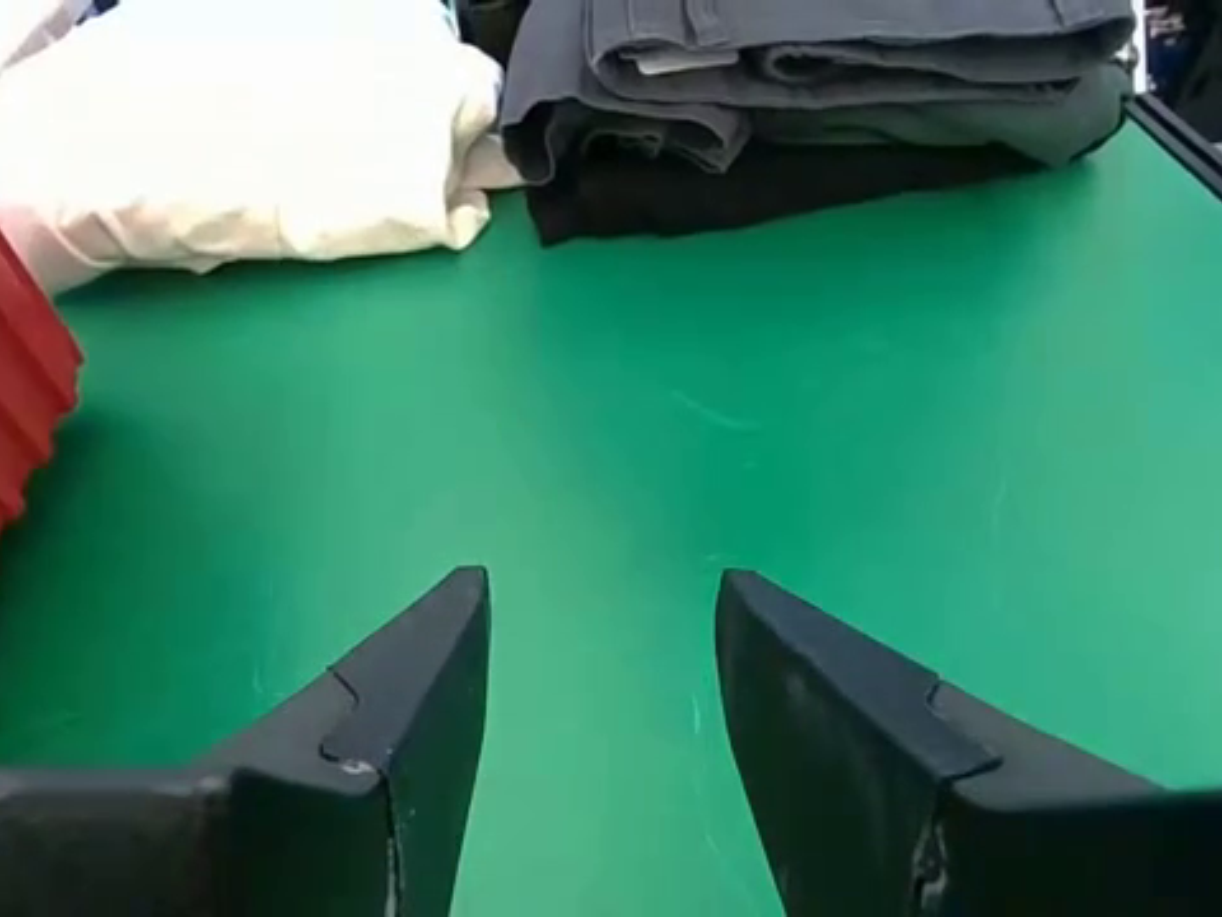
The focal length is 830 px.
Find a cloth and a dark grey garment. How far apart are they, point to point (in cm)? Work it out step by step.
Cloth: pixel (630, 194), depth ≈ 44.0 cm
Dark grey garment: pixel (833, 52), depth ≈ 37.4 cm
Offset in the image plane ≈ 9.4 cm
Depth offset = 44.0 - 37.4 = 6.6 cm
Straight-line distance = √(offset in the image plane² + depth offset²) = √(9.4² + 6.6²) = 11.5 cm
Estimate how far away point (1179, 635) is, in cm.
26.7
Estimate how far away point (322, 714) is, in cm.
6.7
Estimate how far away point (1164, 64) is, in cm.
57.5
